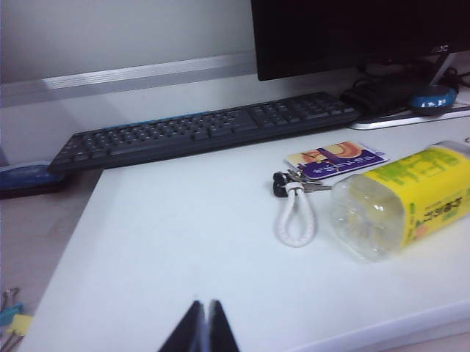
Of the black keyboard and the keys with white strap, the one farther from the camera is the black keyboard.
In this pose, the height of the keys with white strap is 1.7 cm.
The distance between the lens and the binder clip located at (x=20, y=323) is 28.8 cm.
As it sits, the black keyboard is 2.7 cm tall.
